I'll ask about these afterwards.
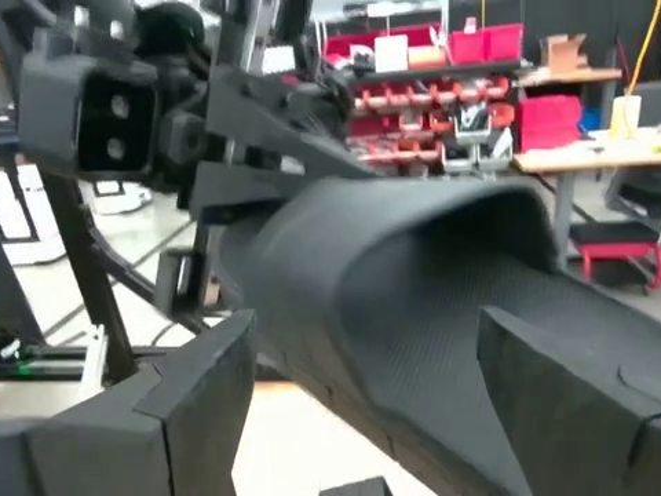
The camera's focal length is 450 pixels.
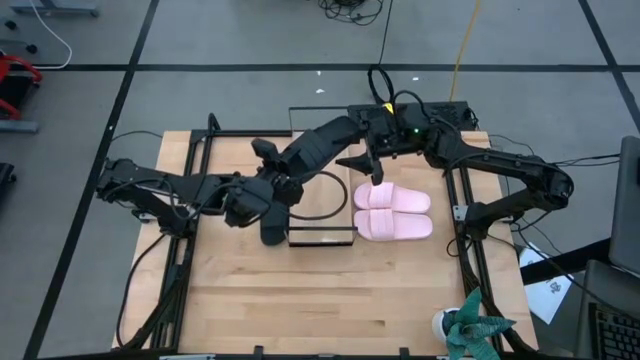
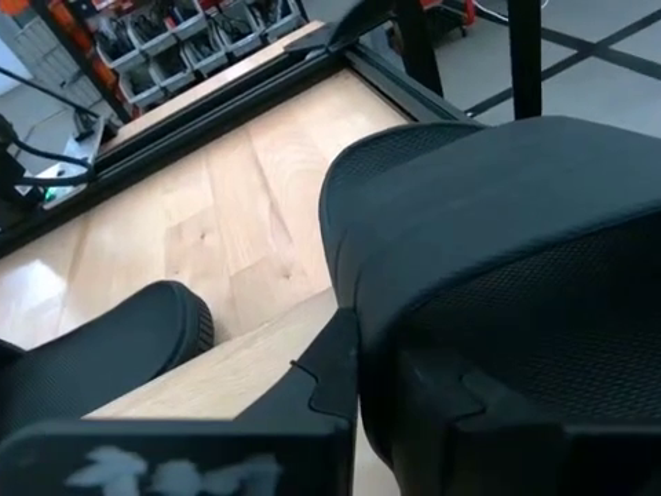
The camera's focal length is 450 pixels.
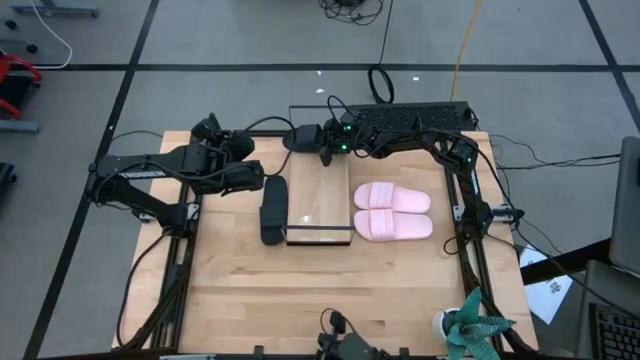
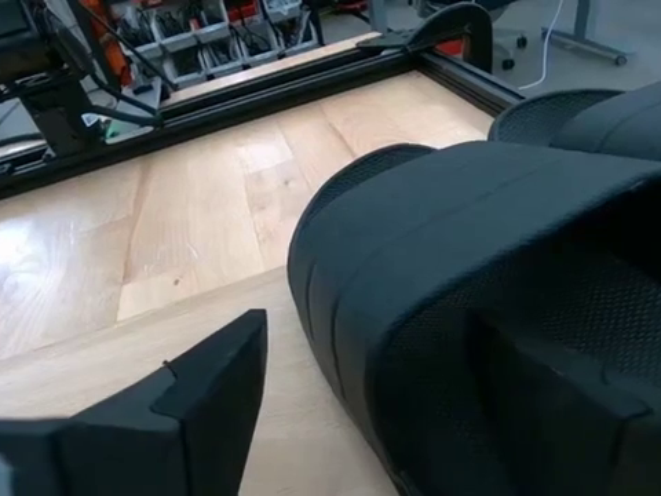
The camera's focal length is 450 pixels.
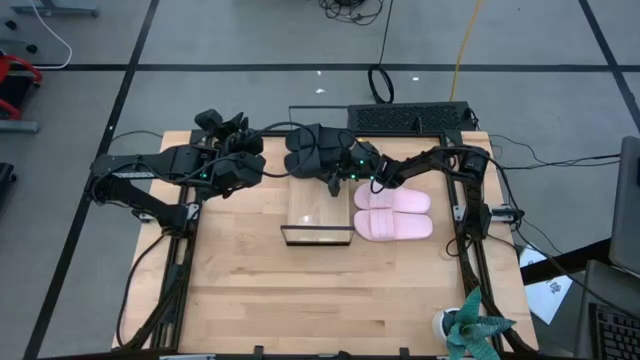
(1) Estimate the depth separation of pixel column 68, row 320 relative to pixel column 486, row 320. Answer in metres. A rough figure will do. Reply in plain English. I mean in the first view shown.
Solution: Relative to pixel column 486, row 320, pixel column 68, row 320 is further back by 2.6 m.
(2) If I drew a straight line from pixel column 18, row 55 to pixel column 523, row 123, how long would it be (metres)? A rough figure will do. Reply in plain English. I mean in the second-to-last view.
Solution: Taking depth into account, pixel column 18, row 55 and pixel column 523, row 123 are 0.4 m apart.
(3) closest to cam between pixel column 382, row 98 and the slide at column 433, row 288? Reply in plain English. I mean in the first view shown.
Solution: In the depth comparison of pixel column 382, row 98 and the slide at column 433, row 288, the closer one is the slide at column 433, row 288.
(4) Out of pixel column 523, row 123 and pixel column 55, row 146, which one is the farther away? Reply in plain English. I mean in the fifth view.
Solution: Between pixel column 523, row 123 and pixel column 55, row 146, the more distant from the lens is pixel column 55, row 146.
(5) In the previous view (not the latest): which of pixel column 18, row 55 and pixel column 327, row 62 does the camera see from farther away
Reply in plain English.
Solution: For pixel column 18, row 55 versus pixel column 327, row 62, the deeper object is pixel column 327, row 62.
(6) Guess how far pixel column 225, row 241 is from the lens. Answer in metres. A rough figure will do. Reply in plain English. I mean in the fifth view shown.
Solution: The scene depth at pixel column 225, row 241 is 0.3 m.
